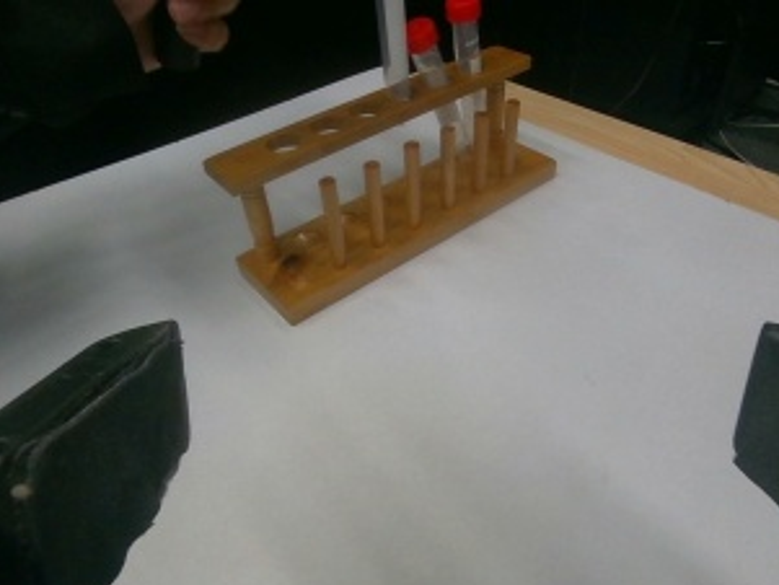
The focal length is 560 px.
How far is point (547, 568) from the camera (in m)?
0.22
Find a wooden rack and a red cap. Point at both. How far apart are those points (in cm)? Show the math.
Wooden rack: pixel (306, 265), depth ≈ 35.2 cm
Red cap: pixel (420, 27), depth ≈ 33.4 cm
Difference across the image ≈ 15.7 cm
Depth difference = 35.2 - 33.4 = 1.8 cm
Total distance = √(difference across the image² + depth difference²) = √(15.7² + 1.8²) = 15.8 cm
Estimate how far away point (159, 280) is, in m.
0.38
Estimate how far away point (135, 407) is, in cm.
7.4
